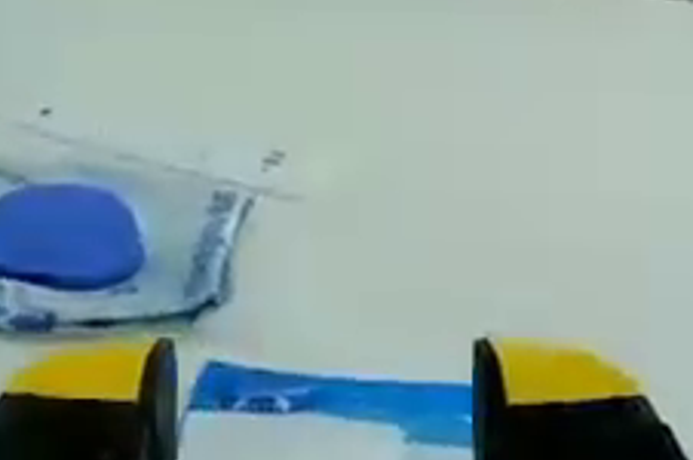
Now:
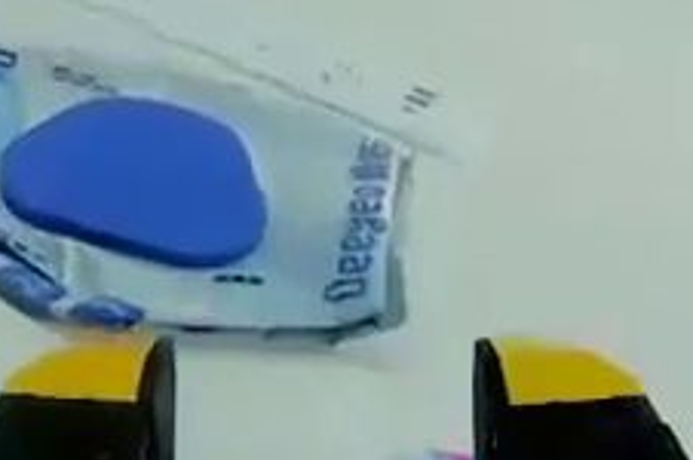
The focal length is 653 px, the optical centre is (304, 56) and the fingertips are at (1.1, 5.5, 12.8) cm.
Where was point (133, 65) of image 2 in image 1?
[49, 163]
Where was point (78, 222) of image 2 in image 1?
[12, 268]
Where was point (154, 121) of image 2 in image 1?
[65, 197]
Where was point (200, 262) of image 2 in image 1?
[98, 284]
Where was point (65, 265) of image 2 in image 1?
[6, 295]
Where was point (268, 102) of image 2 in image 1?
[149, 177]
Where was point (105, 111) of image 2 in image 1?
[30, 195]
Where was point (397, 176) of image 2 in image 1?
[240, 211]
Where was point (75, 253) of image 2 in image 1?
[11, 287]
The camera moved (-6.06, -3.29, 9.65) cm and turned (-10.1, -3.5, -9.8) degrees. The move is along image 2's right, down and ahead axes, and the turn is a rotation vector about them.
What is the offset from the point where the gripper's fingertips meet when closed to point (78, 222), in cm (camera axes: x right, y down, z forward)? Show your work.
Same point in image 1: (12, 268)
Lens distortion: too large to triangulate
Depth by eye ≈ 22.9 cm
Right of the camera ≈ -8.5 cm
Down from the camera ≈ 6.2 cm
Offset = (right, down, depth) - fingertips = (-8.5, 6.2, 22.9) - (1.1, 5.5, 12.8) = (-9.6, 0.7, 10.1) cm
Between the fingers? no
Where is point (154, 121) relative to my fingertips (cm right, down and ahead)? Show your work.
Same point in image 1: (65, 197)
Lens distortion: too large to triangulate
Depth by eye ≈ 27.6 cm
Right of the camera ≈ -6.5 cm
Down from the camera ≈ 2.8 cm
Offset = (right, down, depth) - fingertips = (-6.5, 2.8, 27.6) - (1.1, 5.5, 12.8) = (-7.6, -2.7, 14.8) cm
Between the fingers? no
